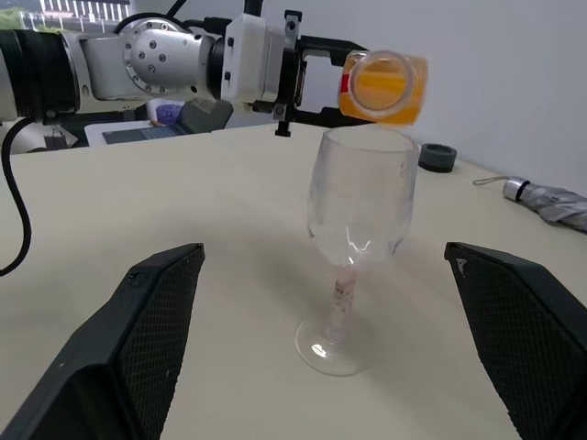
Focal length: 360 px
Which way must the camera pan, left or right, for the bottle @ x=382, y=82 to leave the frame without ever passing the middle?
left
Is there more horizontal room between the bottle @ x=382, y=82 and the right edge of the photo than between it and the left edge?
no
